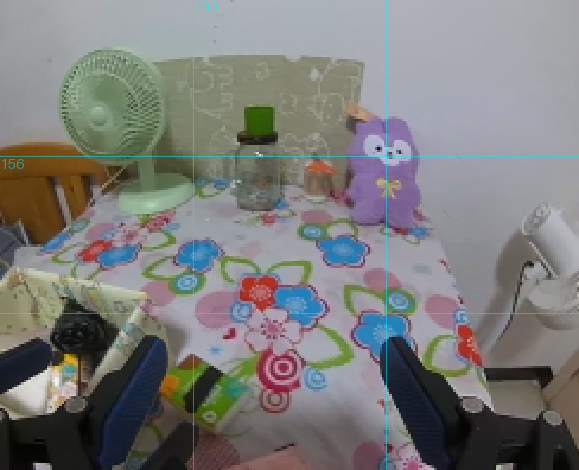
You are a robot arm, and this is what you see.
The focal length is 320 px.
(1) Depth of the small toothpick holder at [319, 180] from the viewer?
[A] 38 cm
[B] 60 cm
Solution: B
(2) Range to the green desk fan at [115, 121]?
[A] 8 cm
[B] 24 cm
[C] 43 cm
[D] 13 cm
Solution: C
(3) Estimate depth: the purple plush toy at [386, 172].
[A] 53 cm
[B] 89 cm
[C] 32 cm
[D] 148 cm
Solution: A
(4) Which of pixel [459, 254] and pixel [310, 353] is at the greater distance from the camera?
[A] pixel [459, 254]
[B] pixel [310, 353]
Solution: A
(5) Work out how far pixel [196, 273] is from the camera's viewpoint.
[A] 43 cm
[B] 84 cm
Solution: A
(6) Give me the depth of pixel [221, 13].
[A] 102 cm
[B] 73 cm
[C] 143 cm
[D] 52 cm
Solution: D
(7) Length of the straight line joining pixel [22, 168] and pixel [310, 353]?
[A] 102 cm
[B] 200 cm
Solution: A
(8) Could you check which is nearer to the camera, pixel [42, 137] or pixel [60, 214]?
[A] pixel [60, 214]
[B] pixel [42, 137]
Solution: B
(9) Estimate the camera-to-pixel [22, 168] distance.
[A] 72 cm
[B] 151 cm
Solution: A
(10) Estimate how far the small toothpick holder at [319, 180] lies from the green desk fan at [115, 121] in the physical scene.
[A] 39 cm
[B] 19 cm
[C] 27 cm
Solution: A
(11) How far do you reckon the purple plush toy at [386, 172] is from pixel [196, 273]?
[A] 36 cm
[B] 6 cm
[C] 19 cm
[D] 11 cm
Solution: A
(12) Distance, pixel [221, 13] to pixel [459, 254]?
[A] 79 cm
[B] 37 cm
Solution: A
